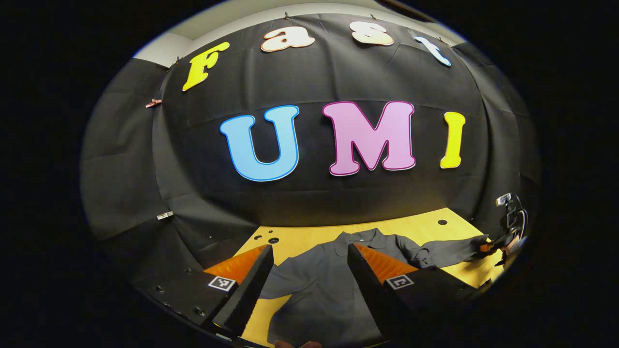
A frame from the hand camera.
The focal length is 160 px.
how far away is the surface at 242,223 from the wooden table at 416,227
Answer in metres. I'd say 0.910 m.
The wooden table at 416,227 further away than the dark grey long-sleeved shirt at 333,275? yes
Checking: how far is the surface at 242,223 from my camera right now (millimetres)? 782 mm or so.
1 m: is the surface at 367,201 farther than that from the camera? no
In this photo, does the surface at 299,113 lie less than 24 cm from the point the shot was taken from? no
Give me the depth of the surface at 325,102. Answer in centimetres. Looks like 49.4 cm.
